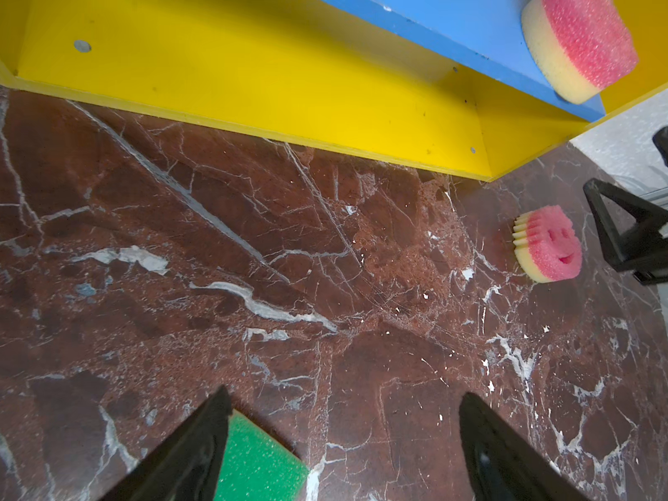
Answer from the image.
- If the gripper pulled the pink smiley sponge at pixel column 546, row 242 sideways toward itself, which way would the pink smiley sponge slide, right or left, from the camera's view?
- left
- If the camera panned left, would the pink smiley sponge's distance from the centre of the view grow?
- yes
